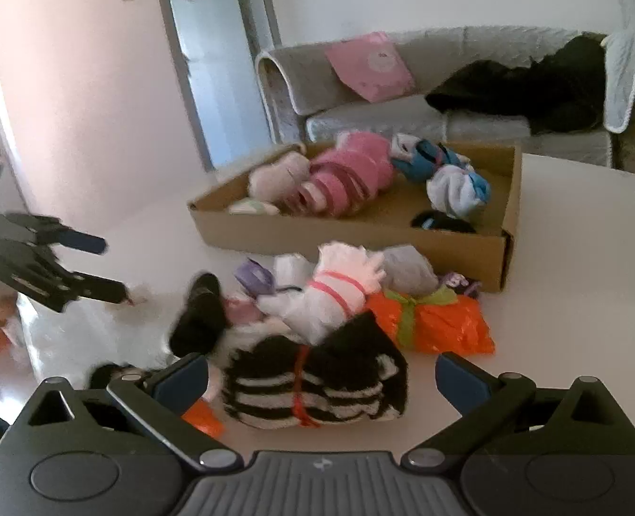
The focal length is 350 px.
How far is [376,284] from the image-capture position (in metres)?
0.199

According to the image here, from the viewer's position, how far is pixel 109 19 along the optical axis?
3.496 feet

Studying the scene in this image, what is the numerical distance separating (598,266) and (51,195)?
5.372ft

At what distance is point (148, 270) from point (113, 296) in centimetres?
11.7

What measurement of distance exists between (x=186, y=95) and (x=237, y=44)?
0.714 metres

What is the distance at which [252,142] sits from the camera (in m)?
2.293

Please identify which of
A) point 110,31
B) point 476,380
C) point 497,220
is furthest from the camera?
point 110,31

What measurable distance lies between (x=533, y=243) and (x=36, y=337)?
0.511 meters

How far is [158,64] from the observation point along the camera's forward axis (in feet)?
4.359

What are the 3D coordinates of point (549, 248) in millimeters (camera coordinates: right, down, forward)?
(197, -10, 254)

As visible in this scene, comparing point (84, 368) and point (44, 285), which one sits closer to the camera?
point (44, 285)

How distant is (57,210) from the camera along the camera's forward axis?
1176 mm

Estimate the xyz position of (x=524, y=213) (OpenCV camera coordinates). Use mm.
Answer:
(209, -47, 313)

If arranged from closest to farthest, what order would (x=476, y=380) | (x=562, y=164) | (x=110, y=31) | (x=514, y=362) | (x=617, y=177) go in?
(x=476, y=380), (x=514, y=362), (x=617, y=177), (x=562, y=164), (x=110, y=31)

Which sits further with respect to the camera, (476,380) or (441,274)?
(441,274)

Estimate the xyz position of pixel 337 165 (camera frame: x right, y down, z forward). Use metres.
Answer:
(0.019, -0.090, 0.336)

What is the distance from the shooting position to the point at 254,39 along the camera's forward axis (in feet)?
6.184

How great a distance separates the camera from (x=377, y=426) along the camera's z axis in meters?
0.163

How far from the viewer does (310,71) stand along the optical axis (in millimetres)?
1374

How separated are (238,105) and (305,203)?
212.5 cm

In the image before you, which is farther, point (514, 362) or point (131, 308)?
point (131, 308)

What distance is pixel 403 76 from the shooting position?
4.778 ft

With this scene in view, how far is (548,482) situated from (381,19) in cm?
199.9
